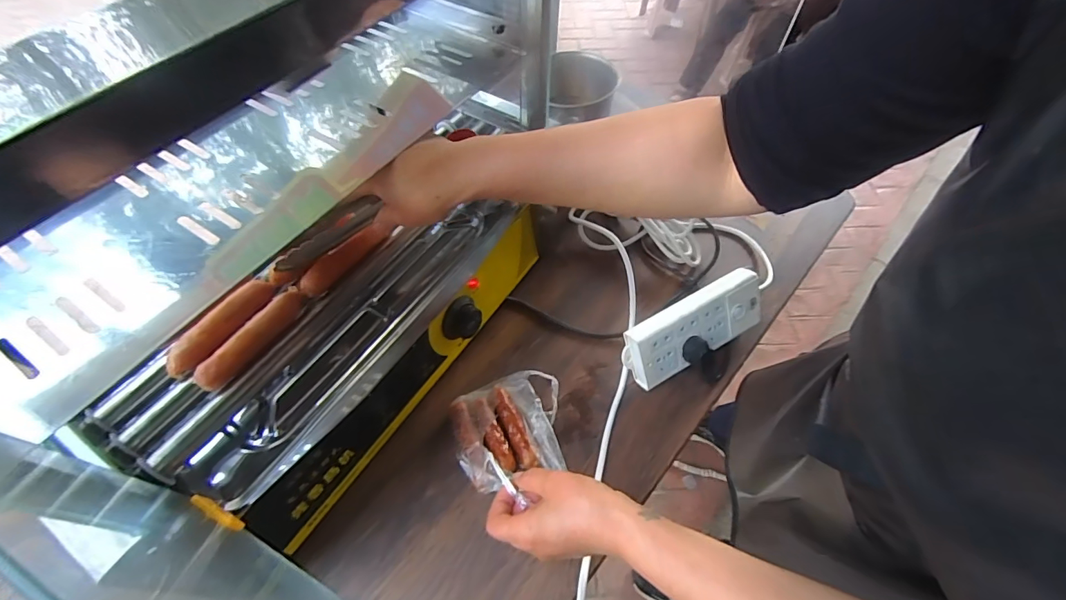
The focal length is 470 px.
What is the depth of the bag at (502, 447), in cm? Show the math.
Endpoints: (520, 371), (521, 507)
Real size ≈ 15.2 cm
Apparent size = √((521 − 520)² + (507 − 371)²) = 136 px
Depth = focal length × real size ÷ apparent size = 470 × 15.2 ÷ 136 = 52.5 cm
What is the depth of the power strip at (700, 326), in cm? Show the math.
Endpoints: (622, 362), (759, 279)
Real size ≈ 20.1 cm
Apparent size = √((759 − 622)² + (362 − 279)²) = 160 px
Depth = focal length × real size ÷ apparent size = 470 × 20.1 ÷ 160 = 59.0 cm
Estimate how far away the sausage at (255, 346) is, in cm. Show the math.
Endpoints: (199, 386), (303, 295)
Real size ≈ 12.1 cm
Apparent size = √((303 − 199)² + (386 − 295)²) = 138 px
Depth = focal length × real size ÷ apparent size = 470 × 12.1 ÷ 138 = 41.2 cm
